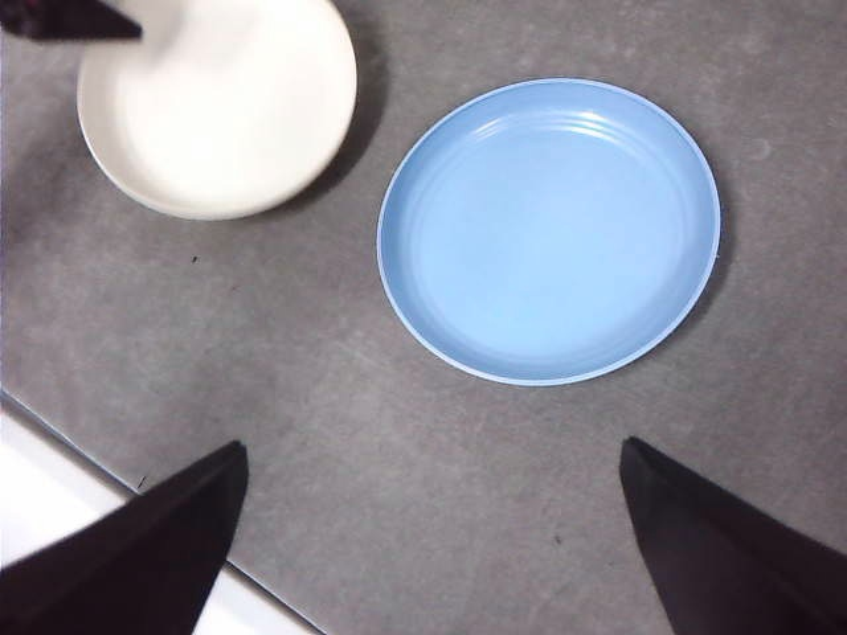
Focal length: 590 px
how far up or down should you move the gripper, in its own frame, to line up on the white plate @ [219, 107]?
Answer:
Up by 5 cm
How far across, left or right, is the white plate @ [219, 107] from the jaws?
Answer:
Left by 17 cm
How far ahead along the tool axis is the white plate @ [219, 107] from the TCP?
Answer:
39 cm
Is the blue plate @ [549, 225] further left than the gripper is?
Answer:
No
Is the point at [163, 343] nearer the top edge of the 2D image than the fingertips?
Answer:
Yes
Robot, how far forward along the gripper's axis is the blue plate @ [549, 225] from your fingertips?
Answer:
26 cm
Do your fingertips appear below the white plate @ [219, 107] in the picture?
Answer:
Yes
